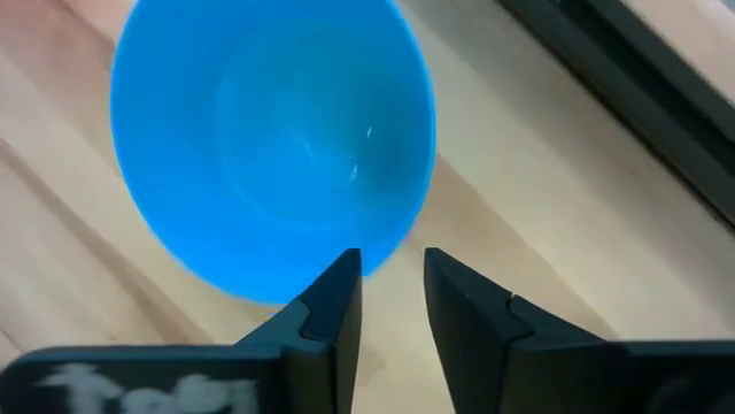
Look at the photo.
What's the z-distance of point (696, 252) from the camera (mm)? 131 millimeters
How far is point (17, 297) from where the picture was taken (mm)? 255 millimeters
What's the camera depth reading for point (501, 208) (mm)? 148 millimeters
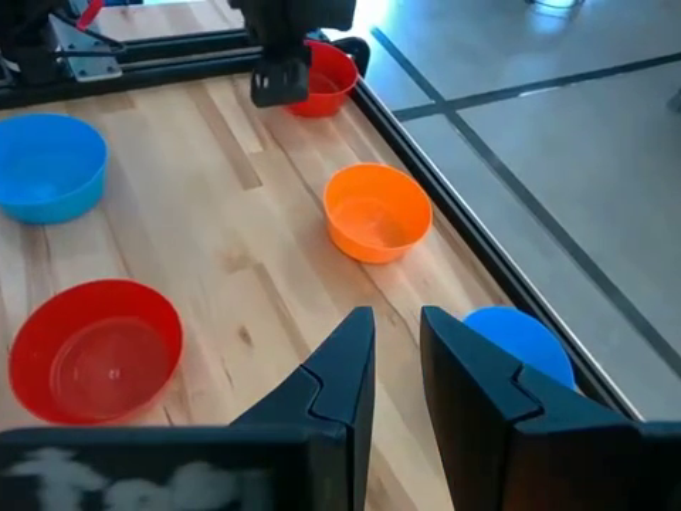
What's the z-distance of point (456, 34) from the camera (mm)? 2534 millimeters
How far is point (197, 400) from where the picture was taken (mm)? 394 millimeters
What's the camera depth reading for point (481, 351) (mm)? 81 millimeters
